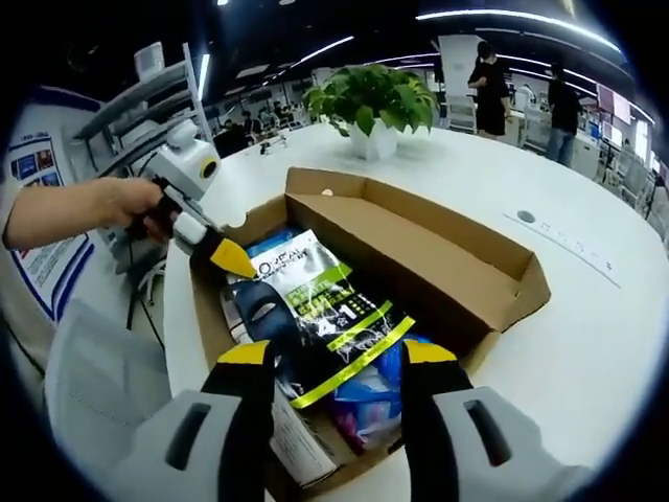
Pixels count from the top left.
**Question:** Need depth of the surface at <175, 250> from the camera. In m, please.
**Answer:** 0.439 metres

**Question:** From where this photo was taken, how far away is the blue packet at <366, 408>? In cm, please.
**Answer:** 10.6 centimetres

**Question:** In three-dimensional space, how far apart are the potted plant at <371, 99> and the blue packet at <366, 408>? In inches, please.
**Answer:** 23.2 inches

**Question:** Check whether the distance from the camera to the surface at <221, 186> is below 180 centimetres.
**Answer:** yes

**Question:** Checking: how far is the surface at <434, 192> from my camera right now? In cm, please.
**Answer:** 39.9 centimetres

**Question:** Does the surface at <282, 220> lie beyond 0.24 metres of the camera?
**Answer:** yes

